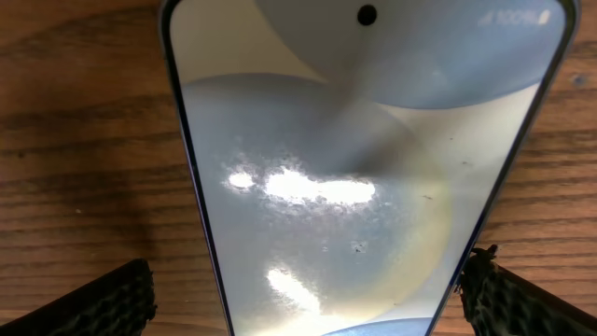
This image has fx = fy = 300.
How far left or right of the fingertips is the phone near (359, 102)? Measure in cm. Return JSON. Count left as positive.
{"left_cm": -1.4}

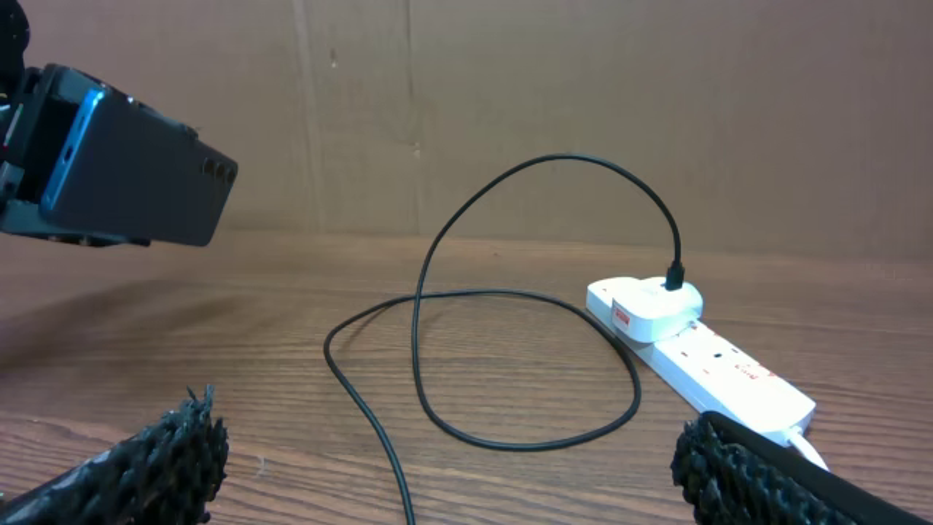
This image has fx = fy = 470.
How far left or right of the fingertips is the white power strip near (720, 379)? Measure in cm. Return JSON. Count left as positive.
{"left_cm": -18.1}

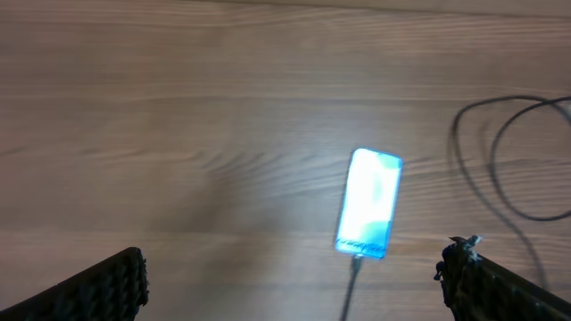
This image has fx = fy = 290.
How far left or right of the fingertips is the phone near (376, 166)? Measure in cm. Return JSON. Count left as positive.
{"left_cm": -13.7}

